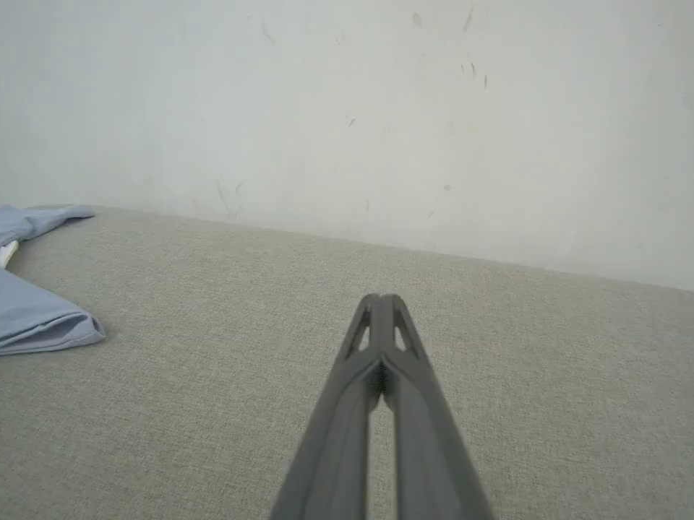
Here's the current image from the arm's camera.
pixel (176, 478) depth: 21.5 centimeters
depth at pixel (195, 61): 53.4 centimeters
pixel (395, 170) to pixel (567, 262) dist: 32.1 centimeters
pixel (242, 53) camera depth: 50.9 centimeters
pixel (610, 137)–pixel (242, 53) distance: 51.7 centimeters
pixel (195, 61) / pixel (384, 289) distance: 44.3 centimeters
